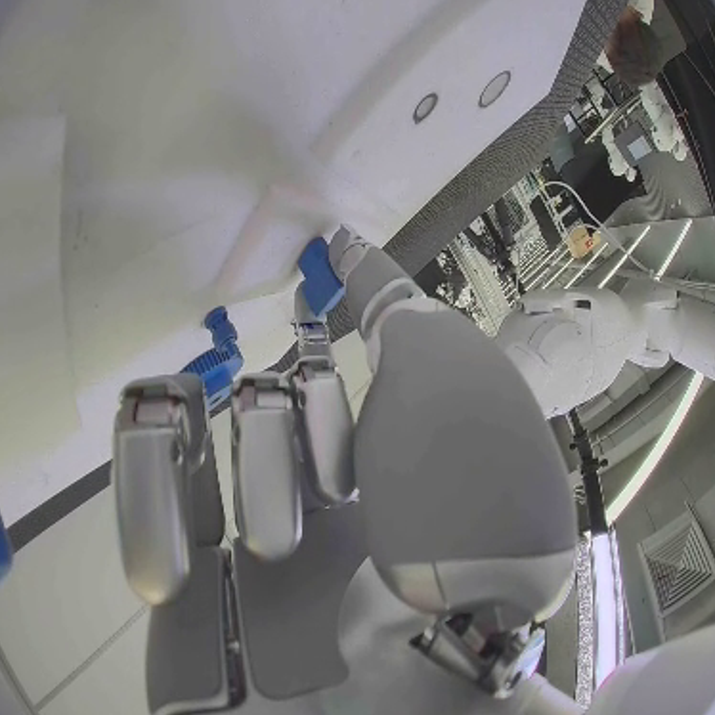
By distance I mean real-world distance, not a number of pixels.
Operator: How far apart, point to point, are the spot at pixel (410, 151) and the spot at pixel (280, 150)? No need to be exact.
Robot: 3 inches.
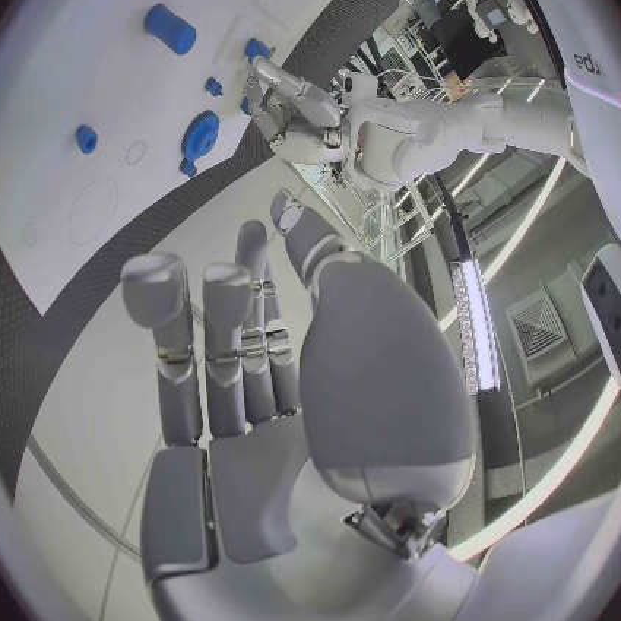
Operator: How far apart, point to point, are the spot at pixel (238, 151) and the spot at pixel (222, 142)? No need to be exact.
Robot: 5 inches.
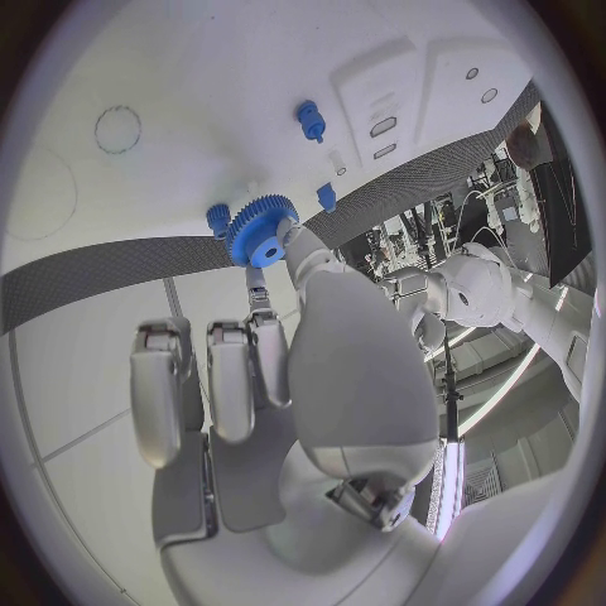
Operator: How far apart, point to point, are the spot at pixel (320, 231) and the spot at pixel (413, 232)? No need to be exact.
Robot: 19 inches.
